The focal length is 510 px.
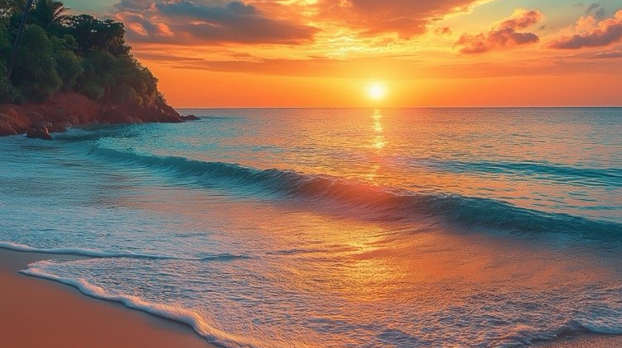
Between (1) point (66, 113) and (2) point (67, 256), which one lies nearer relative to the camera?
(2) point (67, 256)

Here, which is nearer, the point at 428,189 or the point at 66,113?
the point at 428,189

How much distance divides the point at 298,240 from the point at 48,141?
85.1ft

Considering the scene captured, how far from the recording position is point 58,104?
150 feet

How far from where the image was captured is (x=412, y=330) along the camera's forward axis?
4.28 metres

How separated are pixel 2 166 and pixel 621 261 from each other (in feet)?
54.8

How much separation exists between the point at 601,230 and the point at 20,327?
27.3 ft

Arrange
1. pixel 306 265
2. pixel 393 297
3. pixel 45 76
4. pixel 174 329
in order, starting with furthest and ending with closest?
pixel 45 76, pixel 306 265, pixel 393 297, pixel 174 329

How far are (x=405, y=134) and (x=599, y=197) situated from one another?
3446 centimetres

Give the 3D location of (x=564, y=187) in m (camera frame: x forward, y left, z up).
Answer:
(14.22, -7.17, -0.38)

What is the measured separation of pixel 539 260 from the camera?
22.4 feet

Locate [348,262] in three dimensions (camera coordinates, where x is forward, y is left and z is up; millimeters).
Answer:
(6592, -482, -1124)

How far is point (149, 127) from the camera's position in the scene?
53.7m

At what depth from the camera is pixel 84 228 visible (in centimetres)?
797

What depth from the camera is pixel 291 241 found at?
7.72 m

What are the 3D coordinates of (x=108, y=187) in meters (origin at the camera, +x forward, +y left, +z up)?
(13.14, 5.21, -0.32)

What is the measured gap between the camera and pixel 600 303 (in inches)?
198

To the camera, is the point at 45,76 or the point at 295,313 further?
the point at 45,76

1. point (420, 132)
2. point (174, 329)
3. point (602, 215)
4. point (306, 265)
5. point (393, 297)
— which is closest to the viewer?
point (174, 329)

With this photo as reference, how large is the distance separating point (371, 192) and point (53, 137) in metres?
26.7

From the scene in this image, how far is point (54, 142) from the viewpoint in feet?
91.8

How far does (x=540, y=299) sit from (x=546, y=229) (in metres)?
3.93

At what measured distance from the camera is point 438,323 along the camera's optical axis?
444cm
